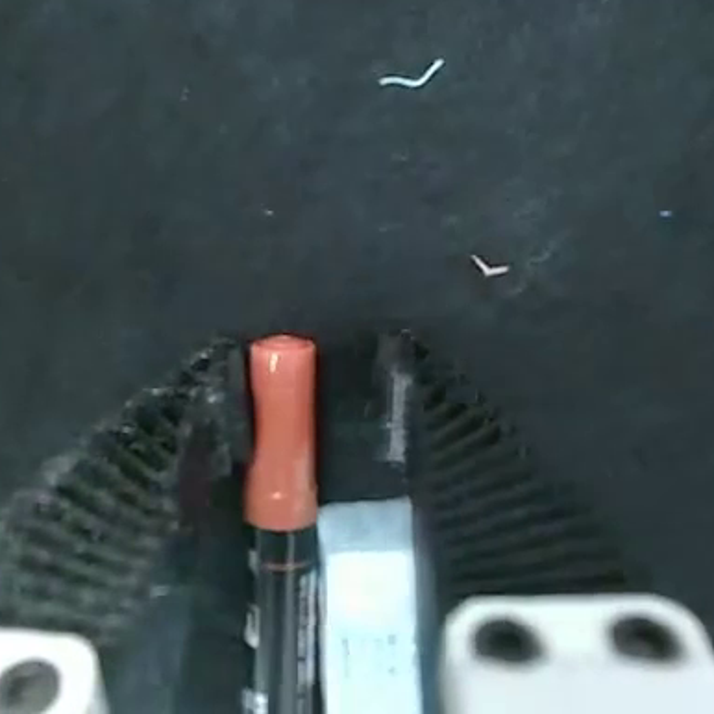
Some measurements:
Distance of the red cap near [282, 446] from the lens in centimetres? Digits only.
11.6
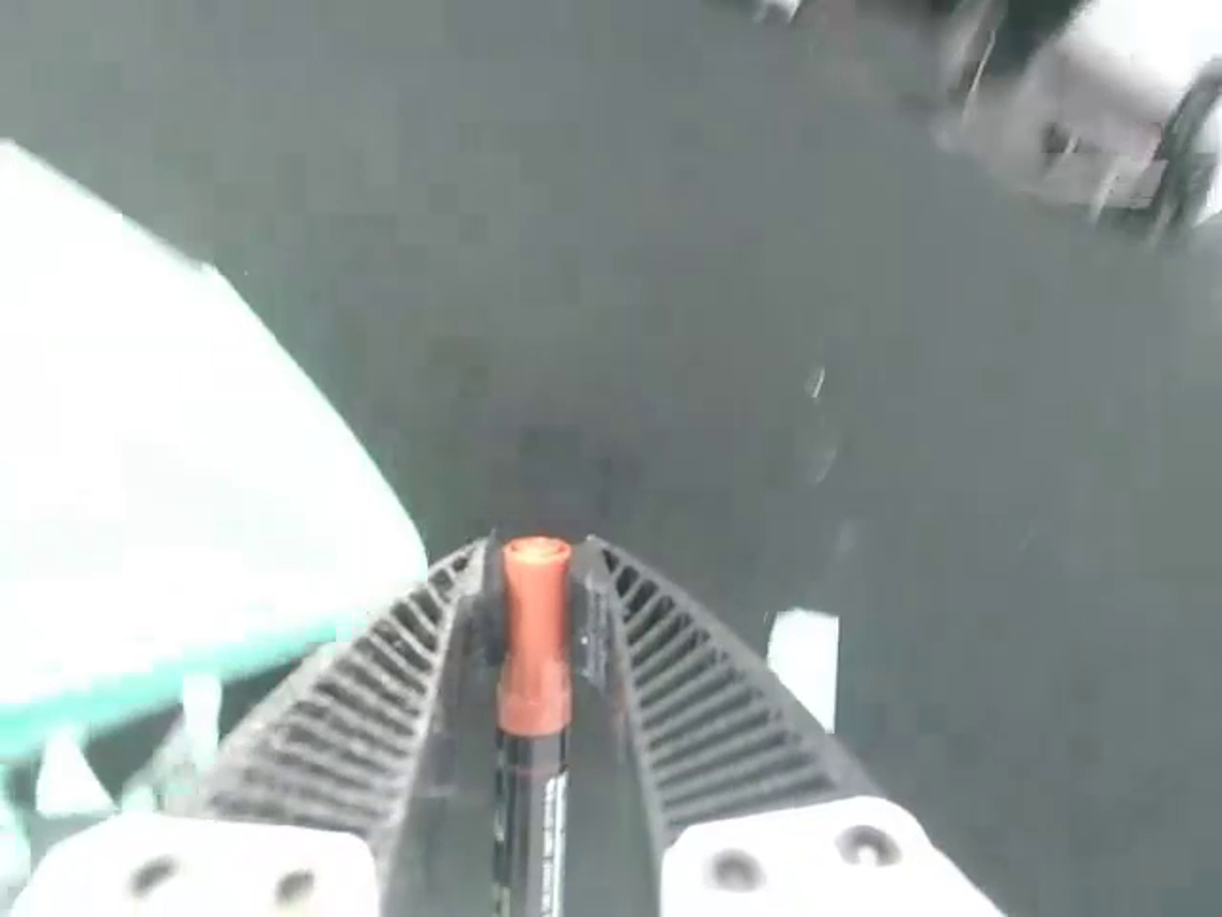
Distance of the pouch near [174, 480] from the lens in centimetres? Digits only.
26.5
